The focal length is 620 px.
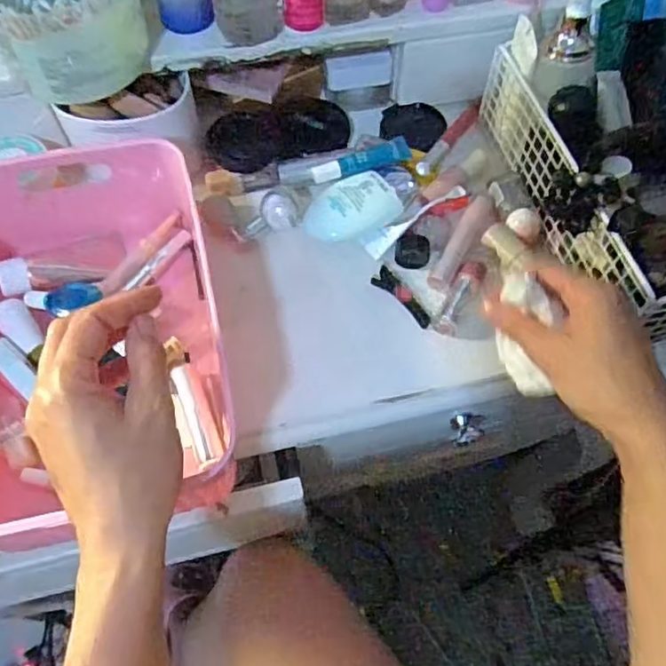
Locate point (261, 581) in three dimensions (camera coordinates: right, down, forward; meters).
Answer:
(-0.060, 0.210, 0.523)

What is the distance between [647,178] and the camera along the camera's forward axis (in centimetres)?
55.3

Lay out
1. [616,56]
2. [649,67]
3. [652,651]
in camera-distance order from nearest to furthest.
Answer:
1. [652,651]
2. [616,56]
3. [649,67]

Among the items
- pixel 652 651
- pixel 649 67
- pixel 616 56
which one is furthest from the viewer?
pixel 649 67

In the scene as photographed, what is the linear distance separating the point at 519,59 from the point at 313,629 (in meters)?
0.484

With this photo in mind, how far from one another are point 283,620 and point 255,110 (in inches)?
17.03

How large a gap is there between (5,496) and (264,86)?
0.376 meters

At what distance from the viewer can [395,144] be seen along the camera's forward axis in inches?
20.27

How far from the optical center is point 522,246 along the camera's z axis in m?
0.490

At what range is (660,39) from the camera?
1.646ft

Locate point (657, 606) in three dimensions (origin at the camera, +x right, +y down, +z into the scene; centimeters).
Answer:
(16.7, 14.1, 31.9)

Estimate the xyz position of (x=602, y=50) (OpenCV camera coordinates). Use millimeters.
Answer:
(198, -208, 456)

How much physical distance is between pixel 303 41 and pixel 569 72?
0.203 m

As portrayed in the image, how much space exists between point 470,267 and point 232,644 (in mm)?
360

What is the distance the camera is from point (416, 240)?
49.0 centimetres

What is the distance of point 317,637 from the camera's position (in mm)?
512

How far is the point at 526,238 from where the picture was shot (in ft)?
1.618

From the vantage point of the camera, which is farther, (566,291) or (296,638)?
(296,638)

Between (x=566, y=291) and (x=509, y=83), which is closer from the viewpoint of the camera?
(x=566, y=291)

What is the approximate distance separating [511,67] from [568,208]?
5.46 inches

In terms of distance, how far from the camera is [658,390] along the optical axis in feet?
1.073

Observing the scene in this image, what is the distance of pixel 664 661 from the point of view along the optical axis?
314mm
